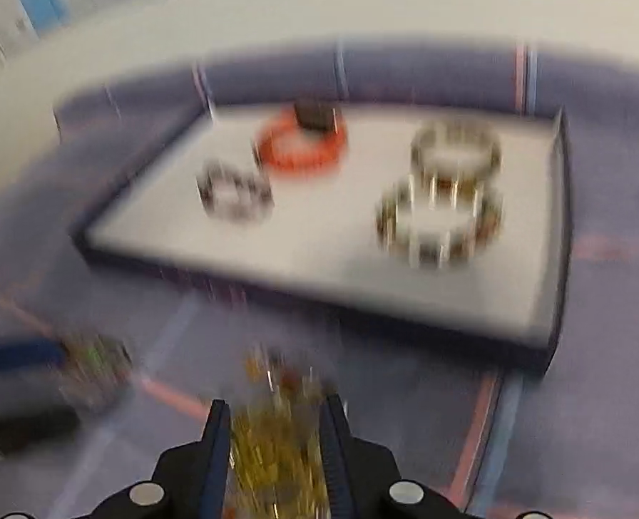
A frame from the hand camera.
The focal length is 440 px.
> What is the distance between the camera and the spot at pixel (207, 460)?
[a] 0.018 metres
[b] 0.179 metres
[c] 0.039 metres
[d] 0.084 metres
d
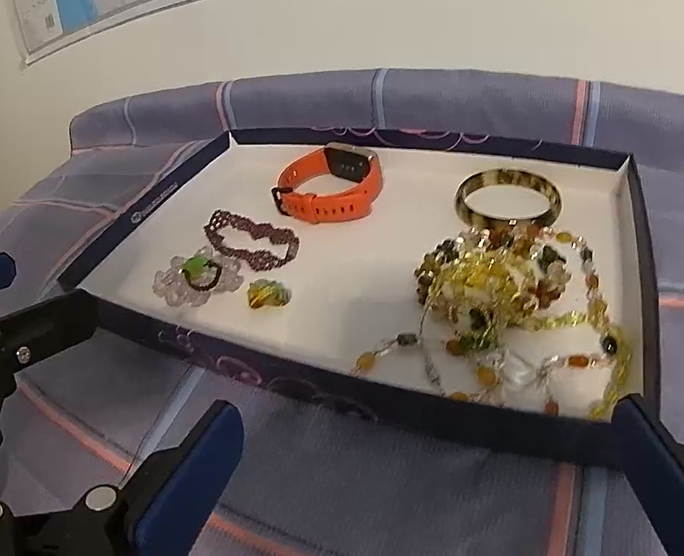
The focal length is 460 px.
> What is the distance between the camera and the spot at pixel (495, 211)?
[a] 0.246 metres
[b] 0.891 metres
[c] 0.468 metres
a
